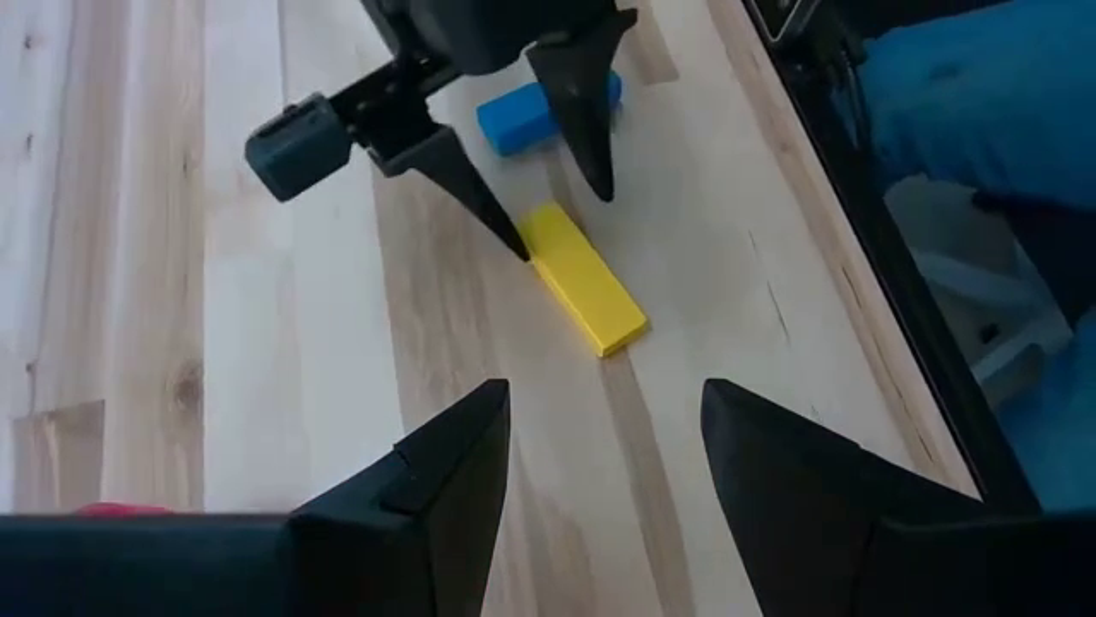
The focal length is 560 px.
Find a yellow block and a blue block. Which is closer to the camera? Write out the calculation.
Yellow block: pixel (569, 264), depth ~ 25.2 cm
Blue block: pixel (516, 119), depth ~ 28.1 cm
Compare the depths: 25.2 < 28.1
Closer: yellow block
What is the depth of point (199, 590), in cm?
3.7
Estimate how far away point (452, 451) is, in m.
0.075
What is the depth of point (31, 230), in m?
0.279
